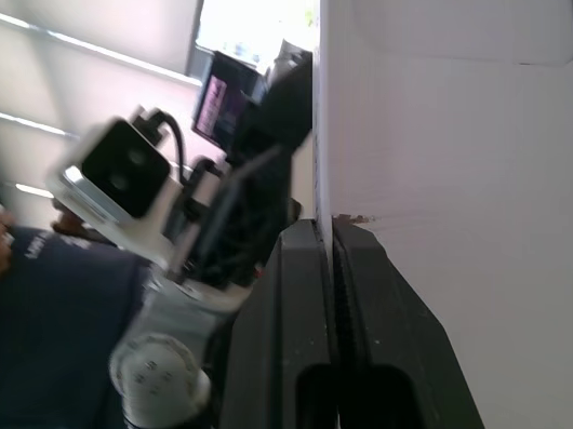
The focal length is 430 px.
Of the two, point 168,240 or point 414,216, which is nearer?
point 414,216

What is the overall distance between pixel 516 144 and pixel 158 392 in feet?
0.832

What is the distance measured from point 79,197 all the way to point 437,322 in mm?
183

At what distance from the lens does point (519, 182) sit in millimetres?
131

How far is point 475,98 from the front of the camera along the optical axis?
13.4 cm

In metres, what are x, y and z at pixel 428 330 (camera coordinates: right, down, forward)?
(0.022, 0.018, 0.066)

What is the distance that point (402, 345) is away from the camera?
0.063m

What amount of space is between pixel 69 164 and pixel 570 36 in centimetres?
21.0

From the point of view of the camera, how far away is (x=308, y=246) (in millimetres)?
81

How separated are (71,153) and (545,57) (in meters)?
0.199

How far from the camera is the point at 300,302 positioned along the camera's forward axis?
6.8cm

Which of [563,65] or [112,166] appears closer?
[563,65]

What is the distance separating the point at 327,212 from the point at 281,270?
1.9 centimetres

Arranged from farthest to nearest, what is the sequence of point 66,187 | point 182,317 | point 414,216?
point 182,317 > point 66,187 > point 414,216

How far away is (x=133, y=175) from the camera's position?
206 millimetres

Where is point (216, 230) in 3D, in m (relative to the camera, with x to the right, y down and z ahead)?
(-0.033, 0.008, 0.201)

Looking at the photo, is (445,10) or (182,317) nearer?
(445,10)

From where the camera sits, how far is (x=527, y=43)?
14.4 cm

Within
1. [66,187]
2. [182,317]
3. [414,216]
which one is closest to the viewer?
[414,216]

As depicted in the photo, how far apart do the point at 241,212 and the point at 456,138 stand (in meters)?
0.101

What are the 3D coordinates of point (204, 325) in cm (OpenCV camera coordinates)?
(-5.3, 7.2, 27.9)

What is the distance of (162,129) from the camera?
0.758ft

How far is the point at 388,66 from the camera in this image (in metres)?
0.131
